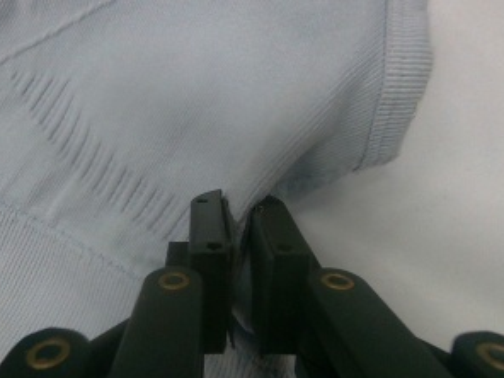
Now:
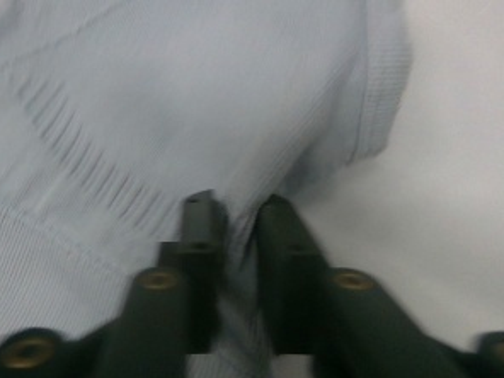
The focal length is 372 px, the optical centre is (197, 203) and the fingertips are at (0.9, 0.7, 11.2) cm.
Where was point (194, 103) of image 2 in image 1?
[205, 101]
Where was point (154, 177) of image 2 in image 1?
[164, 179]
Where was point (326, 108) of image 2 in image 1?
[334, 111]
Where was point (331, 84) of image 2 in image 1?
[342, 88]
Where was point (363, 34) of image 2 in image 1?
[381, 38]
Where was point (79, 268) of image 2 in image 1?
[90, 271]
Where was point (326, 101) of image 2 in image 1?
[335, 105]
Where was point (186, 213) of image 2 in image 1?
[195, 214]
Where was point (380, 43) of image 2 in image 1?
[399, 49]
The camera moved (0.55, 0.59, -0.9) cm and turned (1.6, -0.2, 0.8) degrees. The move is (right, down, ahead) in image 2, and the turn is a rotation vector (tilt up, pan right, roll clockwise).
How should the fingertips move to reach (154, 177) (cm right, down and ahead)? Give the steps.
Match in image 1: (164, 179)
Lens distortion: small
With the camera's turn undone = (164, 179) rotated by (-1.6, 0.2, -0.8) degrees = (165, 190)
Disparity in y = 190 - 177 = 13 px
Pixels from centre = 190 - 203 = -13 px
Depth = (focal length · move down - pixels from centre · move ahead) / disparity = (372 · 0.59 - (-13) · (-0.9)) / 13 = (219.48 - 11.7) / 13 = 207.78 / 13 = 16.0 cm
Right of the camera = (x - centre x) · depth / focal length = (154 - 197) · 16.0 / 372 = -1.8 cm
Down from the camera = (y - centre y) · depth / focal length = (177 - 203) · 16.0 / 372 = -1.1 cm
Offset = (right, down, depth) - fingertips = (-1.8, -1.1, 16.0) - (0.9, 0.7, 11.2) = (-2.7, -1.8, 4.8) cm
Is that point where the fingertips would close? no
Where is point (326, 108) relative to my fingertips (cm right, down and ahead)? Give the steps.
Match in image 1: (334, 111)
Lens distortion: small
With the camera's turn undone = (334, 111) rotated by (-1.6, 0.2, -0.8) degrees = (333, 120)
Disparity in y = 120 - 108 = 12 px
Pixels from centre = 120 - 203 = -83 px
Depth = (focal length · move down - pixels from centre · move ahead) / disparity = (372 · 0.59 - (-83) · (-0.9)) / 12 = (219.48 - 74.7) / 12 = 144.78 / 12 = 12.1 cm
Right of the camera = (x - centre x) · depth / focal length = (326 - 197) · 12.1 / 372 = 4.2 cm
Down from the camera = (y - centre y) · depth / focal length = (108 - 203) · 12.1 / 372 = -3.1 cm
Offset = (right, down, depth) - fingertips = (4.2, -3.1, 12.1) - (0.9, 0.7, 11.2) = (3.3, -3.8, 0.9) cm
Is that point where the fingertips would close? no
